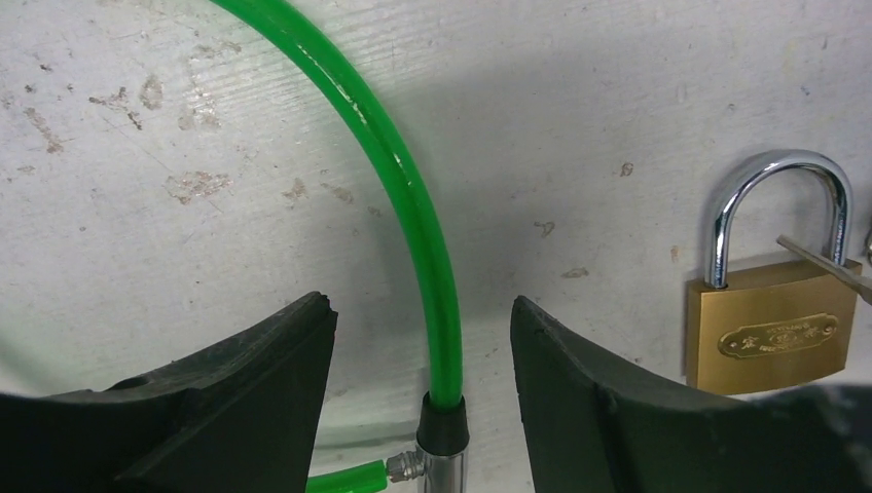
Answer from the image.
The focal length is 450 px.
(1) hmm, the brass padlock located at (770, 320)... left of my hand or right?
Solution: I'd say right.
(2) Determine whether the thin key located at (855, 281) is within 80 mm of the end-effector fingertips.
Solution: no
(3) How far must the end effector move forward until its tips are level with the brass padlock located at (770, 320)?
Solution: 0.011 m ahead.
